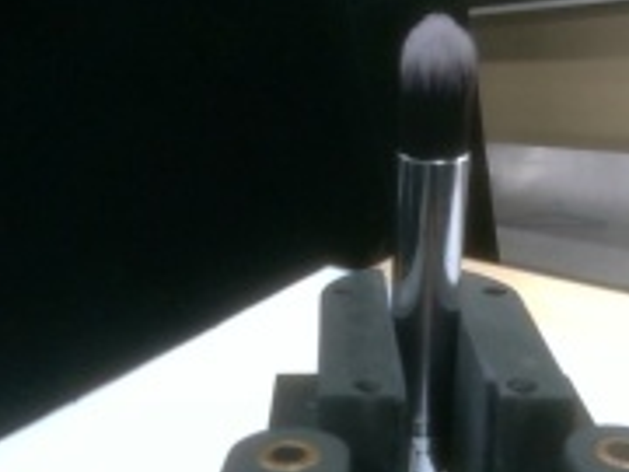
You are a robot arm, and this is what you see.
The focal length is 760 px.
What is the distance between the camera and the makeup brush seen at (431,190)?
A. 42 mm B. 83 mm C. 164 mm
B
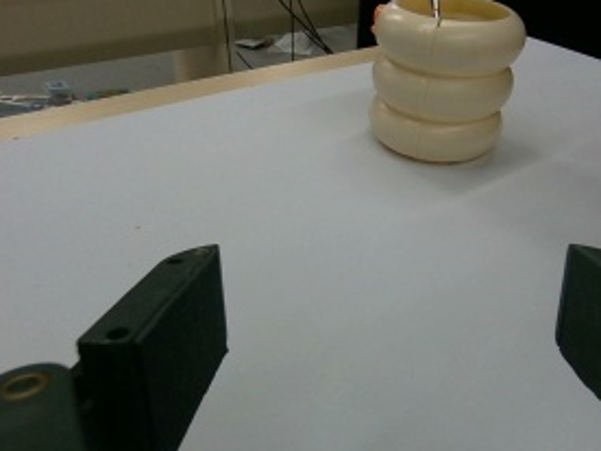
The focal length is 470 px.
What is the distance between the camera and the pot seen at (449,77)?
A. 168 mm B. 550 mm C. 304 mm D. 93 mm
C
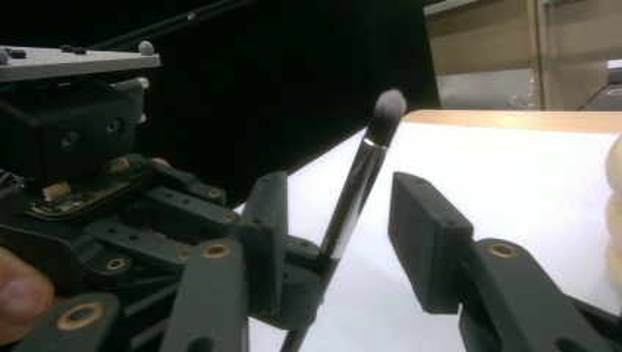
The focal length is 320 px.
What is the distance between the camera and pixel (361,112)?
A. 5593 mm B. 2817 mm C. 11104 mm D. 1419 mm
D
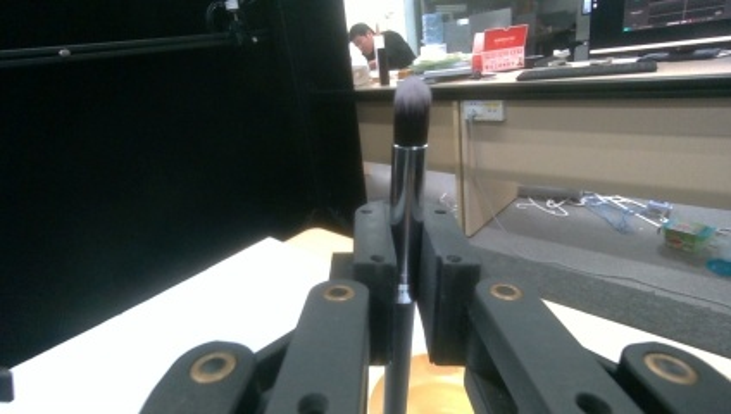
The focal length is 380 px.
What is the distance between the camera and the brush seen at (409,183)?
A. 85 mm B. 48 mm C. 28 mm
A
